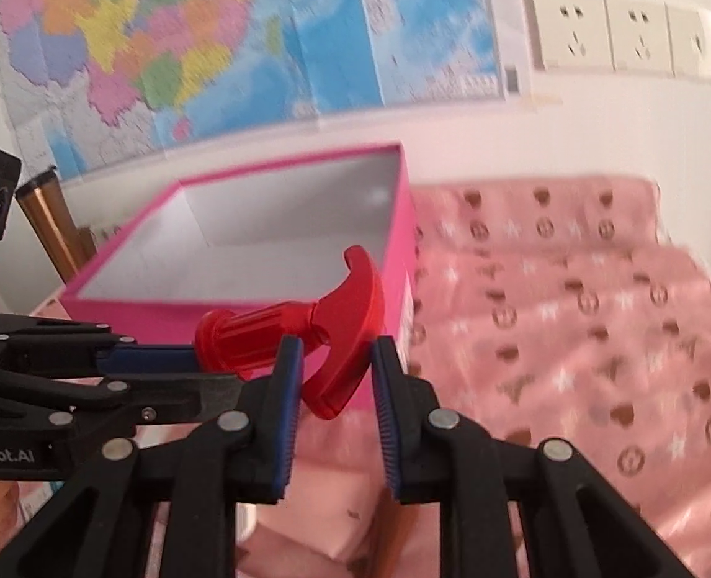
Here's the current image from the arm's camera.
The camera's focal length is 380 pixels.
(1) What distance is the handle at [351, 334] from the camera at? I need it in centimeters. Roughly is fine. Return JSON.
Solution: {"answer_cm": 12}
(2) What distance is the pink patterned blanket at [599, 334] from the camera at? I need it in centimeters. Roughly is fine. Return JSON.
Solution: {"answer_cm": 26}
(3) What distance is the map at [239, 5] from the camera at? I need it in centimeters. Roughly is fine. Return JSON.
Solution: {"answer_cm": 33}
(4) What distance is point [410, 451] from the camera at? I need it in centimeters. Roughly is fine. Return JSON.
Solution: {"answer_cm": 8}
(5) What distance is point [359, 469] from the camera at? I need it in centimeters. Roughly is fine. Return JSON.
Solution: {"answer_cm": 23}
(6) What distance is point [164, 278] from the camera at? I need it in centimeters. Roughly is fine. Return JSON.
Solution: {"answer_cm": 42}
